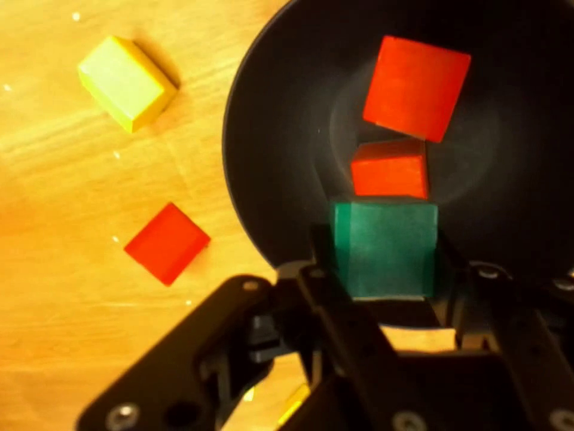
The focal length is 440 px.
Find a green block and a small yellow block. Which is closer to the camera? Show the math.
Green block: at (385, 228), depth ≈ 14.4 cm
Small yellow block: at (124, 81), depth ≈ 24.3 cm
Depths: 14.4 < 24.3
Closer: green block
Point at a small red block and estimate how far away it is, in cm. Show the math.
Position in the image: (387, 162)
Endpoints: (351, 174), (426, 168)
Apparent span = sqrt((426 - 351)^2 + (174 - 168)^2) = 75 px
Actual span ≈ 3.8 cm
Depth = focal length * actual span / apparent span = 440 * 3.8 / 75 = 22.3 cm
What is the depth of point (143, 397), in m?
0.081
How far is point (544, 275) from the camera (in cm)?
20.0
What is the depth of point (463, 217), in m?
0.253
